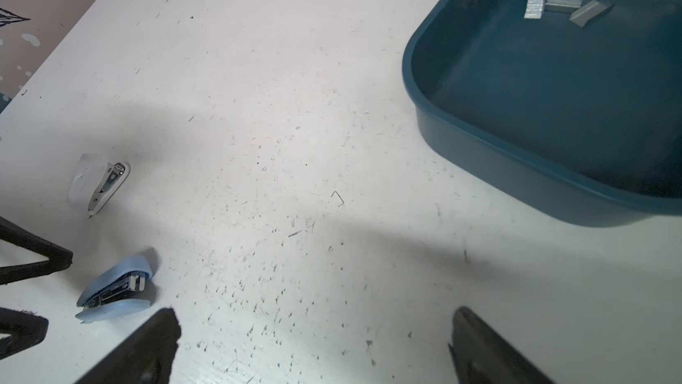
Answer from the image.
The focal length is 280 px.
For a loop over y counting down from height-1 in top-left-origin pixel coordinates, which is reached first, the white stapler near 97,184 or the staples near 565,1?
(A) the staples
(B) the white stapler
Answer:
B
If the photo were flipped upside down, which of the white stapler near 97,184 or the staples near 565,1 would end up nearer the bottom edge?
(A) the staples
(B) the white stapler
Answer:
A
Which edge of the image, right or left, should be trimmed inward to remove the white stapler near 97,184 while keeping the staples near 565,1?
(A) left
(B) right
Answer:
A
To drag the staples near 565,1 toward the middle of the image, which side of it do you hold, left or right?
(A) left
(B) right
Answer:
A
To find the white stapler near 97,184 in a copy of this photo rotated 180 degrees, should you look on the left or right?
(A) right
(B) left
Answer:
A
